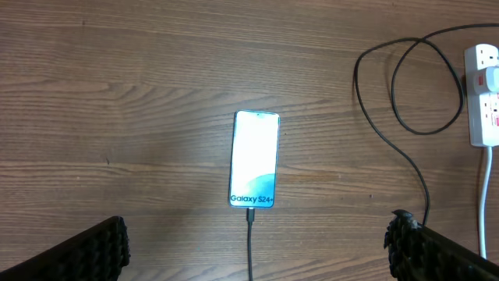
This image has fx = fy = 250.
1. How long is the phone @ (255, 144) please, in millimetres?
Approx. 156 millimetres.
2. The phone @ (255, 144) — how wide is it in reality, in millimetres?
Approx. 75 millimetres.
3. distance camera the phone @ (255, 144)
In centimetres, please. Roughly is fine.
Approx. 42 centimetres.
